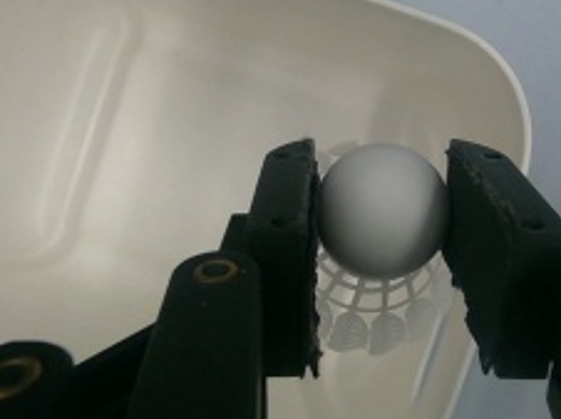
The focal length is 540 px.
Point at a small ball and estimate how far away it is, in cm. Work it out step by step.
Position in the image: (383, 197)
Edge pixels: (383, 145), (383, 276)
Size in pixels = 276 − 145 = 131 px
Actual size ≈ 2.5 cm
Depth = focal length × actual size ÷ size in pixels = 540 × 2.5 ÷ 131 = 10.3 cm
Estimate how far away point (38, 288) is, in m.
0.32
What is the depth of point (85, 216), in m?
0.33
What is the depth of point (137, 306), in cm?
32.6
